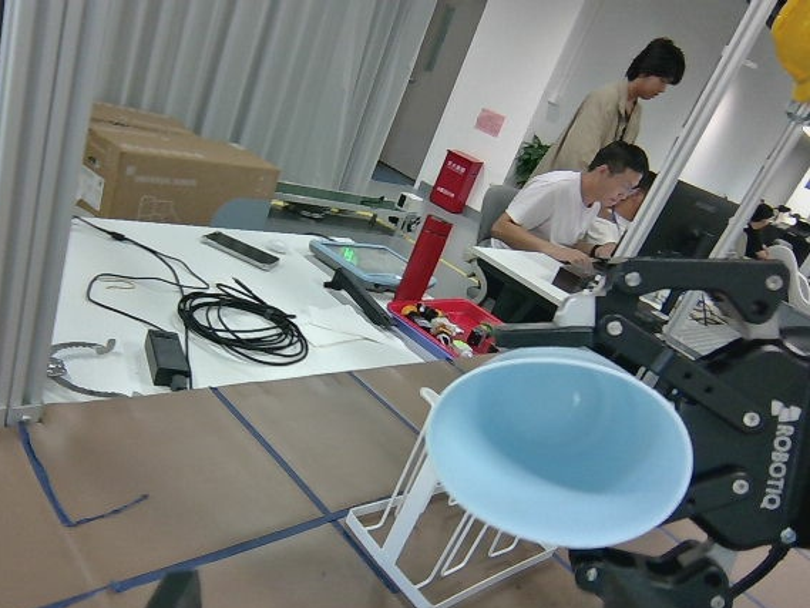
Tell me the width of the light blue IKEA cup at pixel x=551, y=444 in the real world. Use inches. 3.3 inches.
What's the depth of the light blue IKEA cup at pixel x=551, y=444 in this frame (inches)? 10.4 inches.
